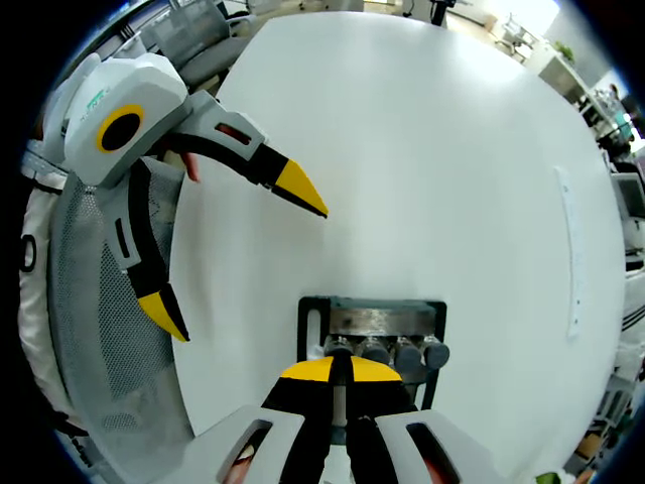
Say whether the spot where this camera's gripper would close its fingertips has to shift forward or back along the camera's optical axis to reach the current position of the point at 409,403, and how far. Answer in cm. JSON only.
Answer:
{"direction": "back", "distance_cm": 6.7}

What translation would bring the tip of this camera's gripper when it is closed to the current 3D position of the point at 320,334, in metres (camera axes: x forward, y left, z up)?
(0.061, 0.015, -0.010)

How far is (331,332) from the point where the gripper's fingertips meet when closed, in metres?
0.02

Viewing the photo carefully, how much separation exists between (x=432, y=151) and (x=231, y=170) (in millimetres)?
231

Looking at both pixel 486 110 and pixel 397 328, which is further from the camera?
pixel 486 110

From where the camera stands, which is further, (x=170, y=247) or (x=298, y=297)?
(x=170, y=247)

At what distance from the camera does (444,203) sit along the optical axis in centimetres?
19.9

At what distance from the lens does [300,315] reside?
186 millimetres

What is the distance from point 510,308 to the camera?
7.27 inches

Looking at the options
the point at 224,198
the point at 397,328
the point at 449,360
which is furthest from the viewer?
the point at 224,198

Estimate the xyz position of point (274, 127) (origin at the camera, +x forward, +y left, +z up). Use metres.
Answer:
(0.214, 0.069, 0.152)

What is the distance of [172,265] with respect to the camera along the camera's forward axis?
0.20 m

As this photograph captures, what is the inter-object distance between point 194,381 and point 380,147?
0.35 metres

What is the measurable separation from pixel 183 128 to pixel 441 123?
0.911ft

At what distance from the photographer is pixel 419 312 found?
148 mm

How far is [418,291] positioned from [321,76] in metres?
0.31

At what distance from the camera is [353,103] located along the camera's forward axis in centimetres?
21.6

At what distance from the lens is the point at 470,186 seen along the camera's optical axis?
0.659 feet

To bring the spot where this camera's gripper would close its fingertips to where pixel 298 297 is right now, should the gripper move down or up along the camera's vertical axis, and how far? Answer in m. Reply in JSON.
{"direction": "up", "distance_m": 0.023}

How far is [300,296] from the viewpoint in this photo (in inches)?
7.60

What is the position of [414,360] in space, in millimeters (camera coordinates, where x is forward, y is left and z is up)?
(123, -54, -69)

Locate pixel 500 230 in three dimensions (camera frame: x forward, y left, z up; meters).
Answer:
(0.195, -0.197, 0.030)

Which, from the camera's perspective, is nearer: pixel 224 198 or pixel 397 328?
pixel 397 328

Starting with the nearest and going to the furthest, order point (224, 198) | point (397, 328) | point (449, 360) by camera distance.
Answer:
point (397, 328) → point (449, 360) → point (224, 198)

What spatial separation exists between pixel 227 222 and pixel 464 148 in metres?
0.29

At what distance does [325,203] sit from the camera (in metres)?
0.20

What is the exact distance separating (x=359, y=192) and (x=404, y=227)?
5.6cm
